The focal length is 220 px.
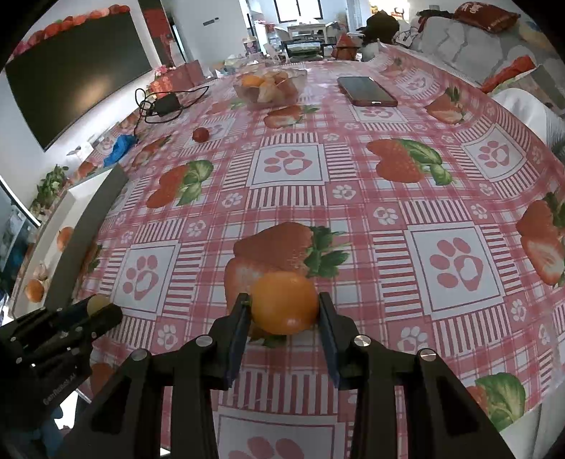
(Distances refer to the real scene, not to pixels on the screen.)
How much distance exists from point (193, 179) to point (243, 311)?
0.185 m

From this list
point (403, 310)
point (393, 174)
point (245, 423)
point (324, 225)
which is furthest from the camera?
point (393, 174)

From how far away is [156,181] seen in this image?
0.254m

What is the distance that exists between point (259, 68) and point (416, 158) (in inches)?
36.48

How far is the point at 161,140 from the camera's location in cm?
34.6

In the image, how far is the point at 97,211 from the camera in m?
0.224

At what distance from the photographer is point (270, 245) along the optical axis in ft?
0.517

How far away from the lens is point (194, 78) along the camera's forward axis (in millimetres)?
2238

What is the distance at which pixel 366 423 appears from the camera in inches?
1.50

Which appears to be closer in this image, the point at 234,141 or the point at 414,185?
the point at 414,185

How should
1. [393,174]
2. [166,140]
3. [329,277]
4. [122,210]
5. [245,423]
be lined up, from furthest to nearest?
[166,140] > [122,210] > [393,174] > [329,277] > [245,423]

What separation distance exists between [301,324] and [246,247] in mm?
76

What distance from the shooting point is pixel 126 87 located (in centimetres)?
170.7

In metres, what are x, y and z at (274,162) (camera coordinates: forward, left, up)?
(0.219, 0.008, 0.069)

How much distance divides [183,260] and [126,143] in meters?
0.406

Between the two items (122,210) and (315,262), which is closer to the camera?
(315,262)

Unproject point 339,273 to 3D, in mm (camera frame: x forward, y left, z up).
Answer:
(136, -37, -28)

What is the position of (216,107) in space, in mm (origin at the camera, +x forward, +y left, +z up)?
(387, 132, 248)

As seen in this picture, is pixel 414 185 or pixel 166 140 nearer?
pixel 414 185

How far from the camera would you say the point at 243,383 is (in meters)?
0.102

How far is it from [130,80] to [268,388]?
304.0cm

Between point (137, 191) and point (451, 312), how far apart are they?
1.163ft

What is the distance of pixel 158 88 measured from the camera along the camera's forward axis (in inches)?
74.06
